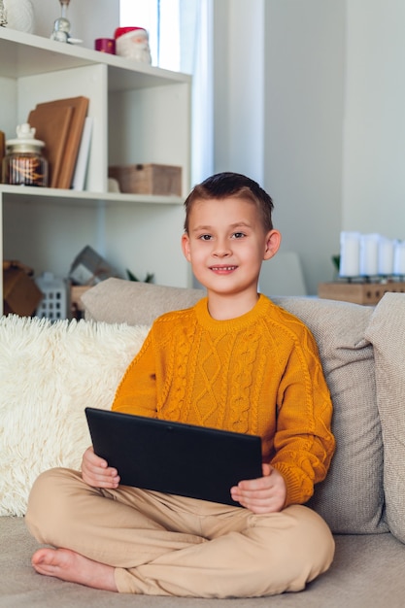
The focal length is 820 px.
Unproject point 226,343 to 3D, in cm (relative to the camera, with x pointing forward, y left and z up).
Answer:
(133, -4, -6)

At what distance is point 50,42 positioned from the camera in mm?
2006

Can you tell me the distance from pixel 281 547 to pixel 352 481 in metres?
0.26

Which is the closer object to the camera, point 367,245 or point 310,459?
point 310,459

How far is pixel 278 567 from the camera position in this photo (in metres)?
1.05

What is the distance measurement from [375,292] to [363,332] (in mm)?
1430

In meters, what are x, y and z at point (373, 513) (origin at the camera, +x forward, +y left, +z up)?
(1.28, -0.27, -0.33)

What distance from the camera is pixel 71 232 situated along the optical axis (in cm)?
259

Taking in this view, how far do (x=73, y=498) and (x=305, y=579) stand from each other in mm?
352

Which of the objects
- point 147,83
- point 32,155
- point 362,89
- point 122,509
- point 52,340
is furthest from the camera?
point 362,89

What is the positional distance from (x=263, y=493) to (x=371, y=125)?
314 centimetres

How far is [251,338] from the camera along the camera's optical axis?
132 cm

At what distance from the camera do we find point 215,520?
3.98ft

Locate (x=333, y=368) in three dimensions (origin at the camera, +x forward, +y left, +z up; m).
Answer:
(1.31, -0.21, -0.10)

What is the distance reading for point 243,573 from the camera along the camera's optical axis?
1.05 meters

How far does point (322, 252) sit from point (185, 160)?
1549 mm

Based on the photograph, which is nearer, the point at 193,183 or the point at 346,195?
the point at 193,183

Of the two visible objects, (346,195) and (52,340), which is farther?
(346,195)

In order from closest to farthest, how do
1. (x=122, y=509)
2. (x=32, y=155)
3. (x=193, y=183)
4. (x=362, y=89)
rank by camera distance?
(x=122, y=509) → (x=32, y=155) → (x=193, y=183) → (x=362, y=89)

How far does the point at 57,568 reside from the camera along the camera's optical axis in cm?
112

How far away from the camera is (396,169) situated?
3.90 meters

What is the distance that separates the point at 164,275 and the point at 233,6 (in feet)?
4.79

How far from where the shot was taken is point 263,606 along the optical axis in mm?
1017
